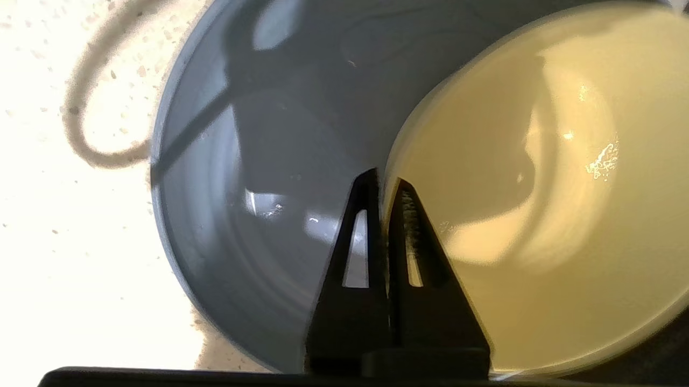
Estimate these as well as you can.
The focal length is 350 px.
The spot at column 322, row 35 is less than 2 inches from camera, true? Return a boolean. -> False
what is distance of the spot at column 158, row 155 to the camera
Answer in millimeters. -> Depth: 149 millimeters.
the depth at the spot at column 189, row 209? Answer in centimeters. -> I'd say 15.8 centimeters.
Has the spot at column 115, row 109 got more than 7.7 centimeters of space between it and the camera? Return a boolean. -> True
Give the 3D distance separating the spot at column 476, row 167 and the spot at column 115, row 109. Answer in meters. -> ~0.160 meters
